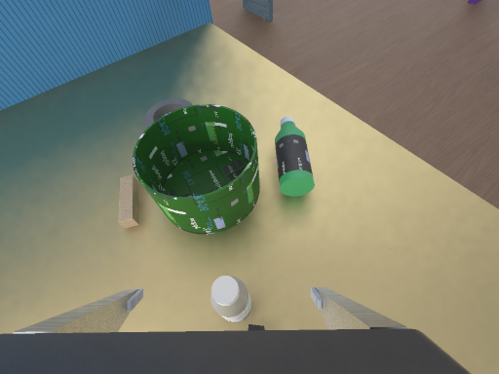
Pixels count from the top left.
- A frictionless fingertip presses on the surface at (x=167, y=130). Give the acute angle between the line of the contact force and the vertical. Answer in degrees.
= 90
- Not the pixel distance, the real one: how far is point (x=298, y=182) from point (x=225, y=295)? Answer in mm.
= 225
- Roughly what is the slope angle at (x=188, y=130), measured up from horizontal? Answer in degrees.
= 90
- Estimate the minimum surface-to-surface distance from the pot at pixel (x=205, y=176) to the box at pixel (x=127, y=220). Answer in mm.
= 42
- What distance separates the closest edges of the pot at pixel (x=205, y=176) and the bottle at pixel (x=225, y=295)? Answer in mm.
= 97
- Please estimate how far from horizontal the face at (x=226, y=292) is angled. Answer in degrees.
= 0
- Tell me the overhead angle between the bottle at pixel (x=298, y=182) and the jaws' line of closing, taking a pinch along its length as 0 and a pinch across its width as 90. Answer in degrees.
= 89
